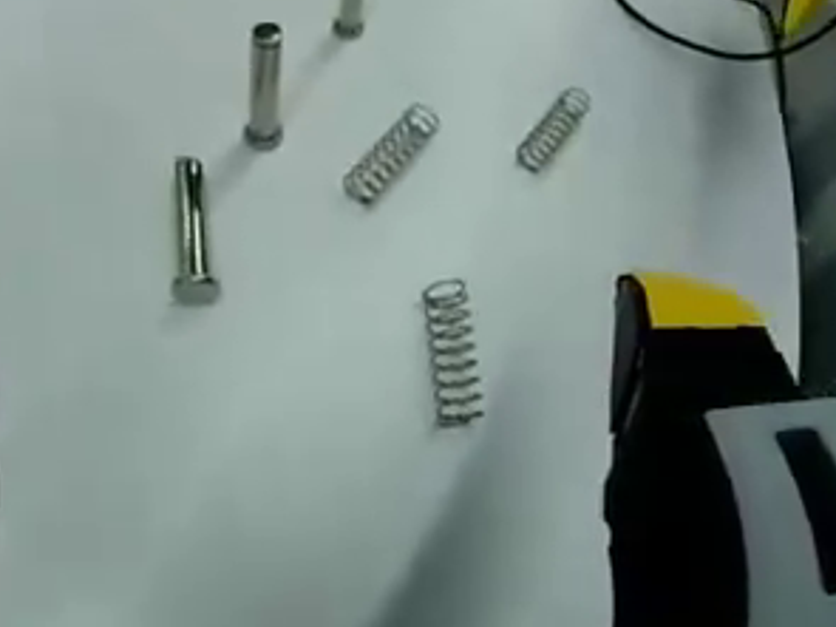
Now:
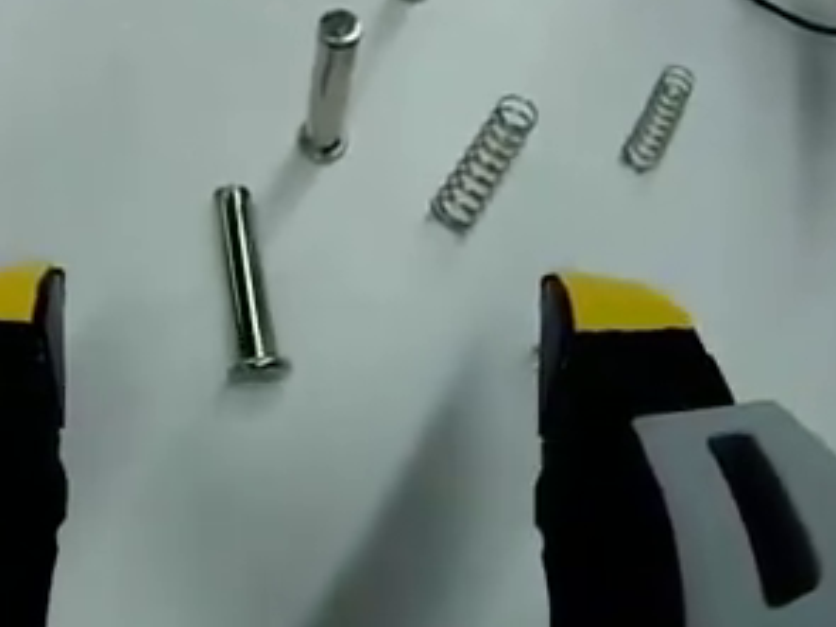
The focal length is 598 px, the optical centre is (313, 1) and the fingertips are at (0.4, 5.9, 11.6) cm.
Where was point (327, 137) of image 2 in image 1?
[265, 129]
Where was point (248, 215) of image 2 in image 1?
[200, 180]
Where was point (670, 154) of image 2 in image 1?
[561, 158]
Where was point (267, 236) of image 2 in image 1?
[213, 198]
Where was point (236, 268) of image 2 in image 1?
[188, 214]
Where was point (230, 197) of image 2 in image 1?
[188, 166]
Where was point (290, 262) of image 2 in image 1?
[229, 221]
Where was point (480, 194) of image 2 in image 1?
[384, 177]
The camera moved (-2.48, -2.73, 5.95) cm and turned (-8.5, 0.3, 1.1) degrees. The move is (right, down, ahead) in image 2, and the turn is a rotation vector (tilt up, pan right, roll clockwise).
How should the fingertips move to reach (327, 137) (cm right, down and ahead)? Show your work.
Match in image 1: (265, 129)
Lens distortion: small
With the camera's turn undone = (265, 129) rotated by (8.5, -0.3, -1.1) degrees = (264, 39)
Disparity in y = 39 − 137 = -98 px
Pixels from centre = 39 − 1 = 38 px
Depth = (focal length × move down − pixels from centre × move ahead) / disparity = (598 × (-2.73) − 38 × 5.95) / (-98) = (-1632.54 − 226.1) / (-98) = -1858.64 / (-98) = 19.0 cm
Right of the camera = (x − centre x) × depth / focal length = (327 − 313) × 19.0 / 598 = 0.4 cm
Down from the camera = (y − centre y) × depth / focal length = (137 − 1) × 19.0 / 598 = 4.3 cm
Offset = (right, down, depth) − fingertips = (0.4, 4.3, 19.0) − (0.4, 5.9, 11.6) = (0.0, -1.6, 7.4) cm
Between the fingers? no
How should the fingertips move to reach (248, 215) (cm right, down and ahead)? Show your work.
Match in image 1: (200, 180)
Lens distortion: small
With the camera's turn undone = (200, 180) rotated by (8.5, -0.3, -1.1) degrees = (203, 89)
Disparity in y = 89 − 215 = -126 px
Pixels from centre = 89 − 1 = 88 px
Depth = (focal length × move down − pixels from centre × move ahead) / disparity = (598 × (-2.73) − 88 × 5.95) / (-126) = (-1632.54 − 523.6) / (-126) = -2156.14 / (-126) = 17.1 cm
Right of the camera ≈ -2.0 cm
Down from the camera ≈ 6.4 cm
Offset = (right, down, depth) − fingertips = (-2.0, 6.4, 17.1) − (0.4, 5.9, 11.6) = (-2.4, 0.5, 5.5) cm
Between the fingers? no
